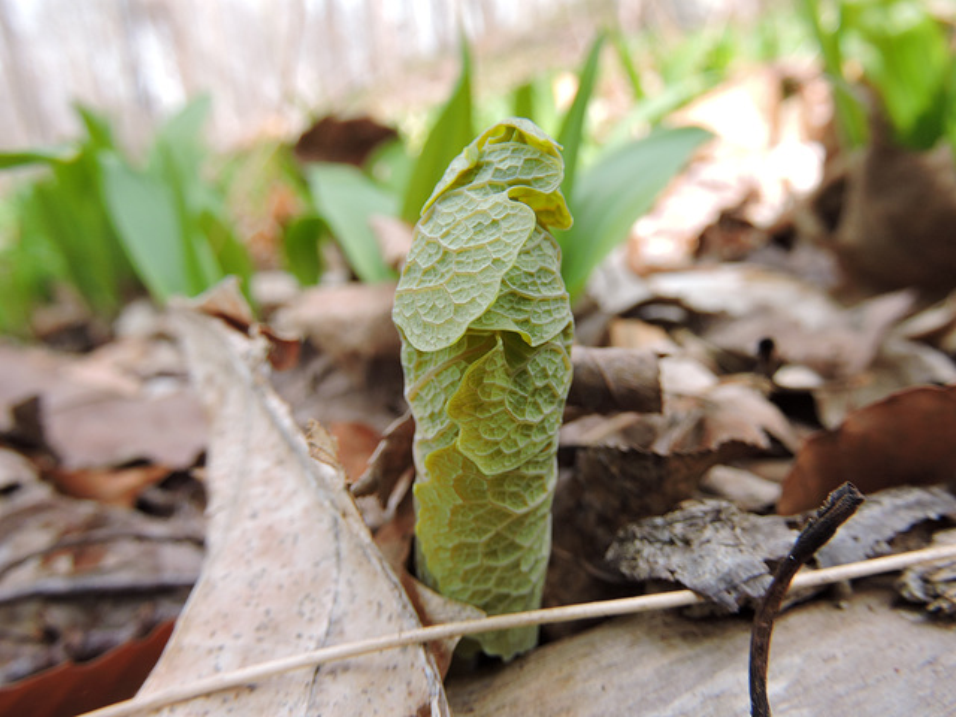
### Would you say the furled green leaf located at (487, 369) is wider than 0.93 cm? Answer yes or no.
Yes.

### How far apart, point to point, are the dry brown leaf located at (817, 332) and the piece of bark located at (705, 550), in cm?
11 cm.

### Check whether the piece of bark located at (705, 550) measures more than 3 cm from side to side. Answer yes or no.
No.

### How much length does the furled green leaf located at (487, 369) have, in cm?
6 cm.

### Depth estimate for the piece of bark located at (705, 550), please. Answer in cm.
11 cm.

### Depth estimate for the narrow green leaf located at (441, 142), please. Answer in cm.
21 cm.

